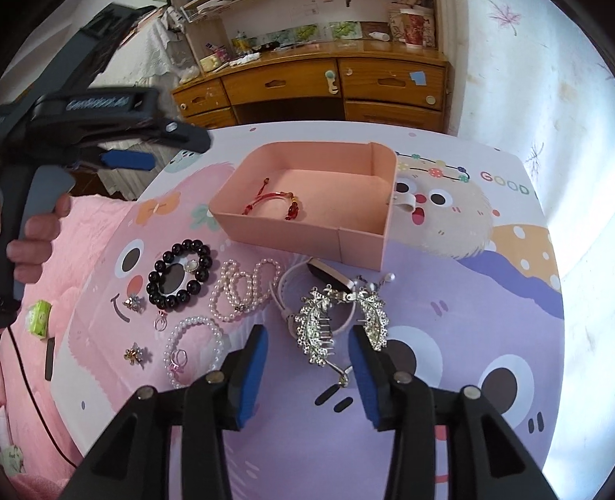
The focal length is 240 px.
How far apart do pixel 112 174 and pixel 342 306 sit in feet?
7.243

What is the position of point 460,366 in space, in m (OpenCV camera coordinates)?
(0.119, 0.087, 0.144)

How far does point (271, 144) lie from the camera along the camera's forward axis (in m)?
0.282

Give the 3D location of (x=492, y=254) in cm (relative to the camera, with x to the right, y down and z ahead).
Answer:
(18.5, 0.1, 19.0)

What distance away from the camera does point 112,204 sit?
0.698 meters

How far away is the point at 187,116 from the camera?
984 millimetres

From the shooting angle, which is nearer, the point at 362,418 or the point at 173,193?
the point at 362,418

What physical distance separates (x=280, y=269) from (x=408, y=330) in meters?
0.127

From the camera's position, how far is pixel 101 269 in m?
0.297

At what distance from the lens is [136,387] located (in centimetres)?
17.7

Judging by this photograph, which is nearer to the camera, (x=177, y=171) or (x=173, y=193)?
(x=173, y=193)

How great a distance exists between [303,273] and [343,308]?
51 millimetres

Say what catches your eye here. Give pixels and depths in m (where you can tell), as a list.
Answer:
- pearl bracelet (194, 344)
- cartoon-print table (485, 281): 0.178 m
- silver rhinestone hair comb (316, 330): 0.167 m
- box (307, 241): 0.209 m
- white headband (285, 281): 0.218 m

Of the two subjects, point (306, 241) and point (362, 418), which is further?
point (306, 241)

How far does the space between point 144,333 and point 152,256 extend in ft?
0.364

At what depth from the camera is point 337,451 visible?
0.419 feet

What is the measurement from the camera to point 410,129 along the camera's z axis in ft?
1.106

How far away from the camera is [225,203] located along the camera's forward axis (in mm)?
251
